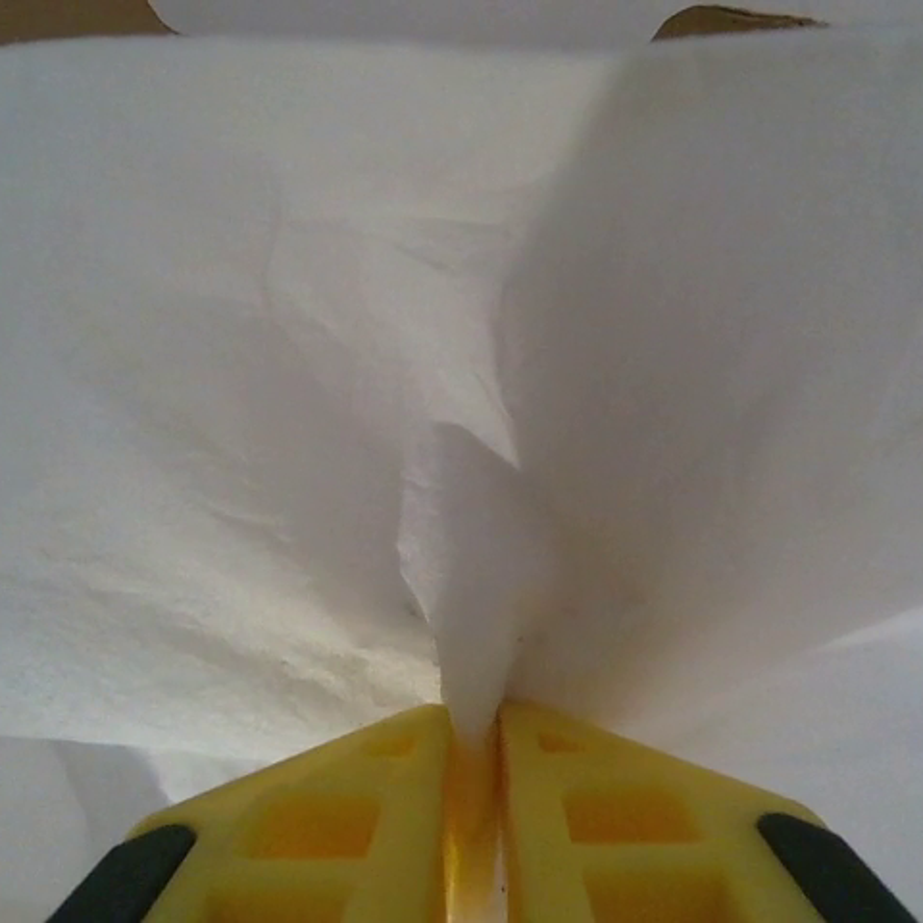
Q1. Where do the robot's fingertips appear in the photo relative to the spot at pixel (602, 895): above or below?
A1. above

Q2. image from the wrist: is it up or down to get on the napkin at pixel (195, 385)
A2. up

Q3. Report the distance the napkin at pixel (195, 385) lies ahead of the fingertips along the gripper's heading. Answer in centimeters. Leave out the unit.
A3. 6.6

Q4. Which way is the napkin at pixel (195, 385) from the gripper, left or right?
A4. left

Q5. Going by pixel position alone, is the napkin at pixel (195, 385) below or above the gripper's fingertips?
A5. above

